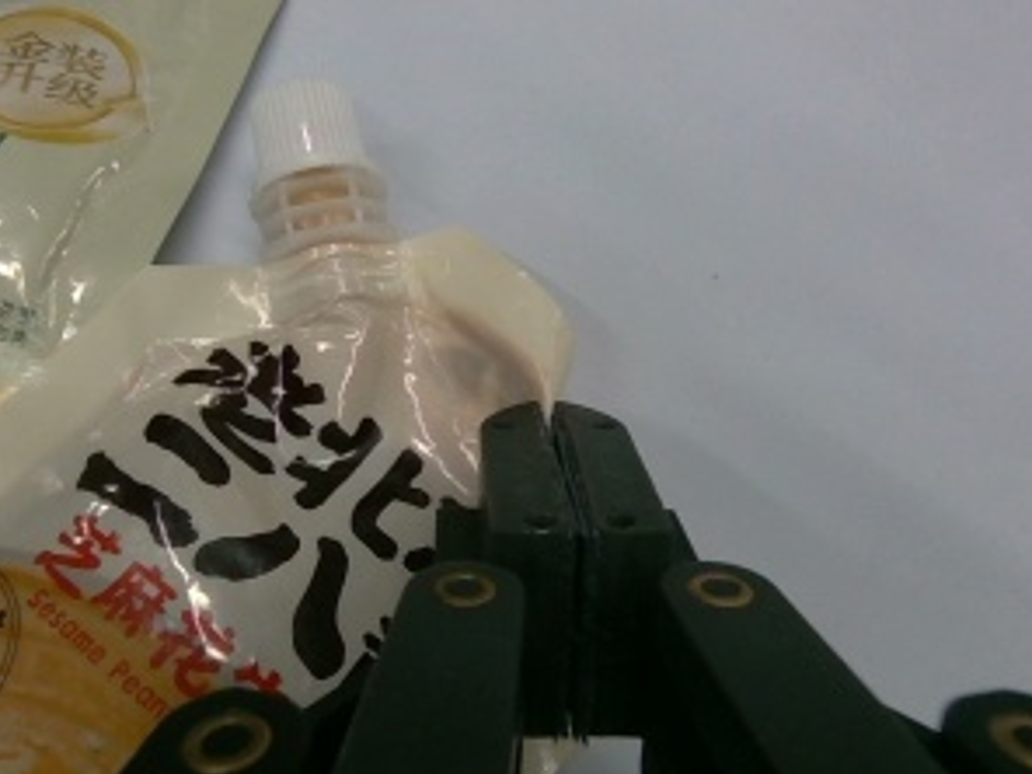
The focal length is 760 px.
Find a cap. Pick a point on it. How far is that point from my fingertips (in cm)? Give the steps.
Where the fingertips would meet: pixel (539, 461), depth ≈ 11.2 cm
Cap: pixel (308, 137), depth ≈ 10.1 cm
Forward = object depth - fingertip depth = 10.1 - 11.2 = -1.1 cm
Right of the fingertips ≈ -3.2 cm
Down from the fingertips ≈ -4.4 cm
Distance = sqrt(forward^2 + right^2 + down^2) = sqrt((-1.1)^2 + (-3.2)^2 + (-4.4)^2) = 5.6 cm
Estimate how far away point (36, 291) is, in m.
0.11
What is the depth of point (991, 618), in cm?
11.5
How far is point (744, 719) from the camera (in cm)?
5.5
